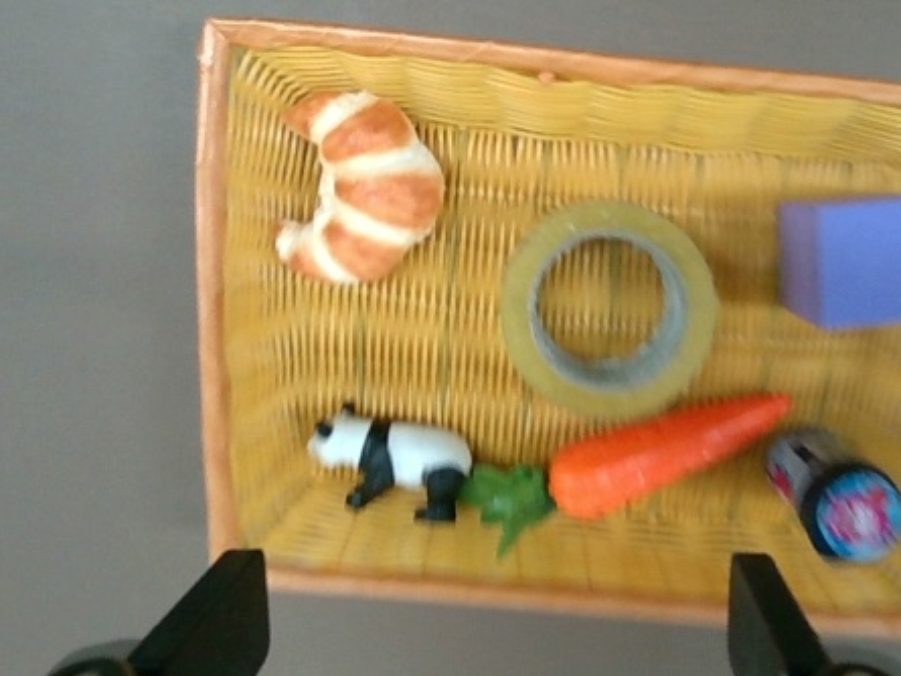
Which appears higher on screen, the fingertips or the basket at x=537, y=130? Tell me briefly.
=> The basket at x=537, y=130 is higher in the shot.
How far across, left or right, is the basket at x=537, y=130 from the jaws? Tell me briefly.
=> Roughly 0.2 inches right.
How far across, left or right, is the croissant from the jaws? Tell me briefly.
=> Roughly 2.8 inches left.
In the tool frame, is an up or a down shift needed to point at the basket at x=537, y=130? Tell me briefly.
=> Move up.
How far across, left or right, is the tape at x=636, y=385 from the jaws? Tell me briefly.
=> Roughly 2.2 inches right.
